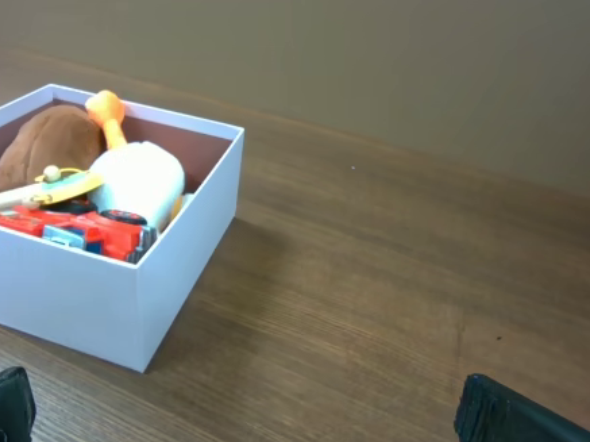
<question>from the fingertips, is the brown plush toy at <58, 139> under 20 centimetres away</question>
<answer>no</answer>
